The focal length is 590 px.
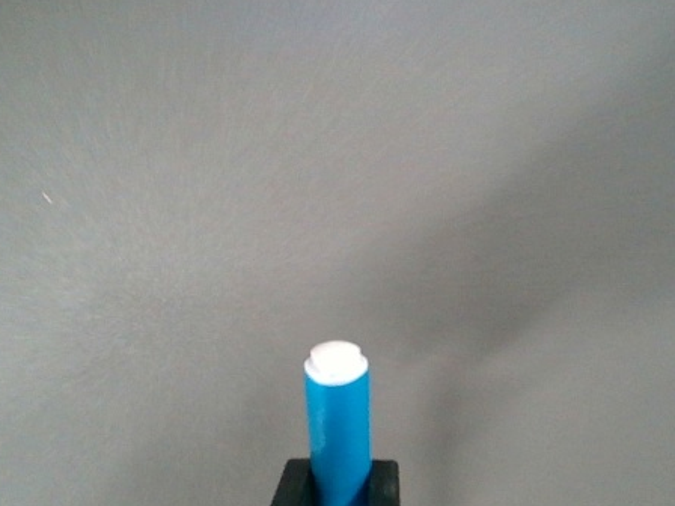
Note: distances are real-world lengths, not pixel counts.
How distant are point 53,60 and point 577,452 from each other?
0.817 feet

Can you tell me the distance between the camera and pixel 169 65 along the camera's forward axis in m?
0.202

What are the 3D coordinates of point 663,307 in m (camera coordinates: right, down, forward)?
(0.131, 0.022, 0.225)

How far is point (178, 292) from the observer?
0.219 m

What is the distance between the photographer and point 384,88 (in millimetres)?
205

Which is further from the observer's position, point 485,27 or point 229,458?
point 229,458

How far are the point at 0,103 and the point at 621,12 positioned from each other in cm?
21.2

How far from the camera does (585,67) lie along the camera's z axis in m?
0.204

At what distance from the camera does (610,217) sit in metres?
0.216

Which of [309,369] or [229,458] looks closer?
[309,369]

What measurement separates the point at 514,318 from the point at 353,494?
0.110m

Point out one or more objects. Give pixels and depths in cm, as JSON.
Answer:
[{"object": "blue marker", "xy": [336, 432], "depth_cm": 13.7}]

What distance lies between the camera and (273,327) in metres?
0.223

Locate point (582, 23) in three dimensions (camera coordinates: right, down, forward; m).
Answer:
(0.084, -0.079, 0.201)

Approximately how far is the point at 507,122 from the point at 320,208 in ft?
0.240

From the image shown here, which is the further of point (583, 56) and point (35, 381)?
point (35, 381)

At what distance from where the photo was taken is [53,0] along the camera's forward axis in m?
0.197

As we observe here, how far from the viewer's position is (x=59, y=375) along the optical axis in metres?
0.225
